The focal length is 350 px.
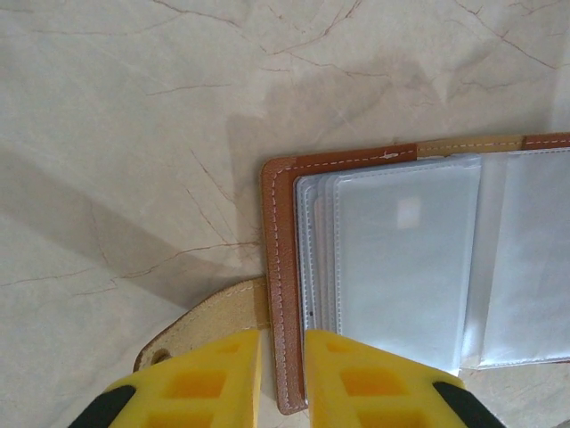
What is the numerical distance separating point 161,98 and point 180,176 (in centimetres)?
2.3

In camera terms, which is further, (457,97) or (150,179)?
(457,97)

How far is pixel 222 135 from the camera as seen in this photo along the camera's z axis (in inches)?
4.20

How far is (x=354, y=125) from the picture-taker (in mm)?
118

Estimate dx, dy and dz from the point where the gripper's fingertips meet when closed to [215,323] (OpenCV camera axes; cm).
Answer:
(-2.2, 0.1, 2.5)

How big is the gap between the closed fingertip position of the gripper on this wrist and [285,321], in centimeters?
3.4

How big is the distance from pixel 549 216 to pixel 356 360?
0.388ft

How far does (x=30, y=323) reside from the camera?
0.347 feet

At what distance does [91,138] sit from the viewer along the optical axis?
0.096 metres

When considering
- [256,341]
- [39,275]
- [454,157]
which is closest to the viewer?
[256,341]

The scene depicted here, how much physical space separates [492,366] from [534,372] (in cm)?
5.9

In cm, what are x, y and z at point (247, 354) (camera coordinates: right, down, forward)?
(-0.7, 3.0, 7.4)

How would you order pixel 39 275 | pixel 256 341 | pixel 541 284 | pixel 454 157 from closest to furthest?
pixel 256 341 < pixel 39 275 < pixel 454 157 < pixel 541 284

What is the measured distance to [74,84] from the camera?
0.092 metres

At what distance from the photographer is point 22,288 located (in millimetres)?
102

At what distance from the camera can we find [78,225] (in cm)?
10.2

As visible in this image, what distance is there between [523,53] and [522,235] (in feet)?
0.227

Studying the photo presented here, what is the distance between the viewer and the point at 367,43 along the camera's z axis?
111 mm

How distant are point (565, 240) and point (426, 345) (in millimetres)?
75

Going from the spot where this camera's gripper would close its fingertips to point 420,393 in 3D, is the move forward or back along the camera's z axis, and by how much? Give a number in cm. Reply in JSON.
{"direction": "back", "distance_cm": 3.4}

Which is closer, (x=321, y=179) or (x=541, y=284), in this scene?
(x=321, y=179)

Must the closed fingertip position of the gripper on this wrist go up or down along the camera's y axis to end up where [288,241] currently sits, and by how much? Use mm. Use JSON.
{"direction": "up", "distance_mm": 26}

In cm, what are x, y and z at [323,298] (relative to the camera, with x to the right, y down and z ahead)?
(1.5, 2.9, 12.3)

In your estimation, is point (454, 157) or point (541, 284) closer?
point (454, 157)

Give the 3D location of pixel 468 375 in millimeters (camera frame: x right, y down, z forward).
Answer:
(96, 81, 175)

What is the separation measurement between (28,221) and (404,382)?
104 millimetres

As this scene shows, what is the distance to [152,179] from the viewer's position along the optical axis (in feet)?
0.342
